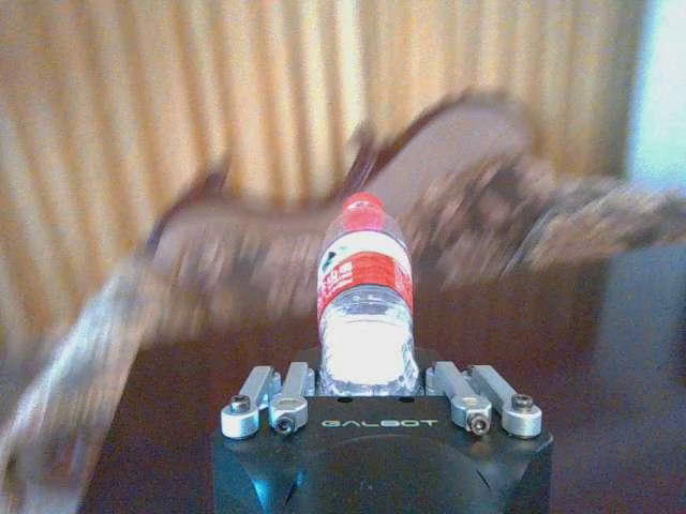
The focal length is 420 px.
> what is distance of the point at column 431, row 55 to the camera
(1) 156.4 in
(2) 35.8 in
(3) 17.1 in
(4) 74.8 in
4
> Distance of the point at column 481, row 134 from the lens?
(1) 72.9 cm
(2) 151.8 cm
2
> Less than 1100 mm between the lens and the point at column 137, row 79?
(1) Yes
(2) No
2
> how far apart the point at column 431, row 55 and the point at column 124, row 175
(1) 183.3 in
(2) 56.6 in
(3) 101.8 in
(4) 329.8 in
2
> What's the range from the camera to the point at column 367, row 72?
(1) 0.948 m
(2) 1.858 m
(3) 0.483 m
2
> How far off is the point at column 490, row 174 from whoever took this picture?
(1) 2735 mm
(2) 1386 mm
2
